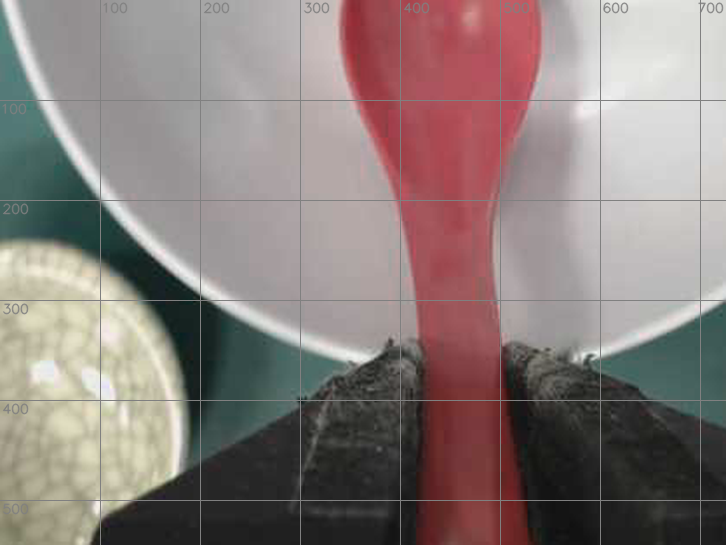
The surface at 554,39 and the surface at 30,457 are 15.5 centimeters apart.
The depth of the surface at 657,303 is 19.2 centimeters.
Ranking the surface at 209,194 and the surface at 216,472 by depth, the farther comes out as the surface at 209,194.
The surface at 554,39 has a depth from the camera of 23.1 centimeters.
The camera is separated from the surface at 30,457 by 27.1 centimeters.
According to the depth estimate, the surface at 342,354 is 19.6 centimeters from the camera.
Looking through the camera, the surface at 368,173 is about 22.6 centimeters away.
